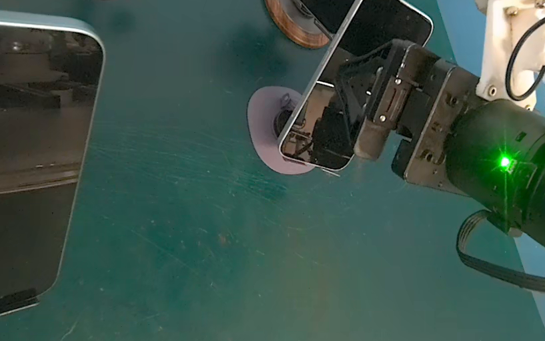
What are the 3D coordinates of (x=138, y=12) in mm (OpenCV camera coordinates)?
(-101, -117, 371)

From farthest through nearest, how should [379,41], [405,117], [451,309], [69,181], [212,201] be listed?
[451,309]
[212,201]
[379,41]
[405,117]
[69,181]

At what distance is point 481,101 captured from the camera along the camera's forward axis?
9.04 inches

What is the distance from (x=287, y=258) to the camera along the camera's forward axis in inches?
15.19

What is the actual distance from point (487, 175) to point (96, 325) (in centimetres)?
24.1

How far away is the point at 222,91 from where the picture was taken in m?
0.394

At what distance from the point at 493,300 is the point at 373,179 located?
0.760 ft

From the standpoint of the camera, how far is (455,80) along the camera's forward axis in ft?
0.717

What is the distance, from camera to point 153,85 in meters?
0.362

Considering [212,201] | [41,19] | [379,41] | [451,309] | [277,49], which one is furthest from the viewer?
[451,309]

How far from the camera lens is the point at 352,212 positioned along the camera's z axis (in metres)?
0.440

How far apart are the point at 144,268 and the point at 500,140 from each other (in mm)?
238

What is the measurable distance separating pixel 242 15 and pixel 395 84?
23.9 centimetres

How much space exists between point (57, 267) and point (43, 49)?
0.117 m

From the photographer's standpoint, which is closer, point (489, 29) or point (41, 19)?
point (41, 19)

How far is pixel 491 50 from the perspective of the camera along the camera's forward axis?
0.225m

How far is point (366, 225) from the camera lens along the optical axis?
44.5 centimetres

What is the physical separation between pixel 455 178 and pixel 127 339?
0.220 m

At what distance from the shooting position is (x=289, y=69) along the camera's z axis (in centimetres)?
44.3

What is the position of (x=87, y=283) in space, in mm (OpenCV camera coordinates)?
(-107, 62, 304)

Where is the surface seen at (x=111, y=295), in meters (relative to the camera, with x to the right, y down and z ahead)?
(-0.095, 0.070, 0.309)

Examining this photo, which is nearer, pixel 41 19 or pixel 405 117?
pixel 41 19

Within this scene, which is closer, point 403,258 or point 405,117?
point 405,117
